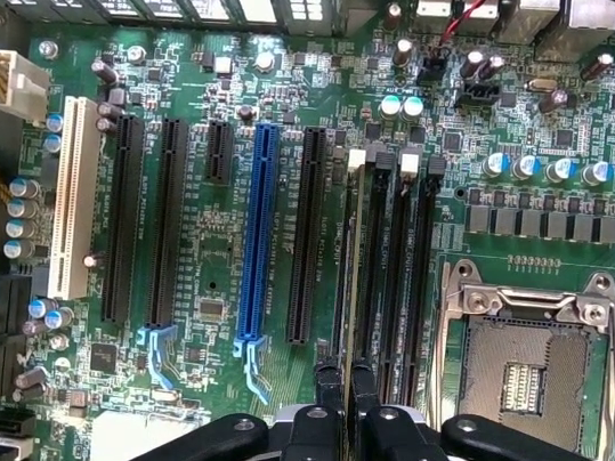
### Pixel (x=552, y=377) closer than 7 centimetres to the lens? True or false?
false

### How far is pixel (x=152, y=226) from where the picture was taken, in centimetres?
I'd say 20 centimetres.

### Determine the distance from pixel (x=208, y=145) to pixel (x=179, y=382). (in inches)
roughly 4 inches

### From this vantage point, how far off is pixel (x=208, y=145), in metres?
The camera is 0.19 metres from pixel (x=208, y=145).

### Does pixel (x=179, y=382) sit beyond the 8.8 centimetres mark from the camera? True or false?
true

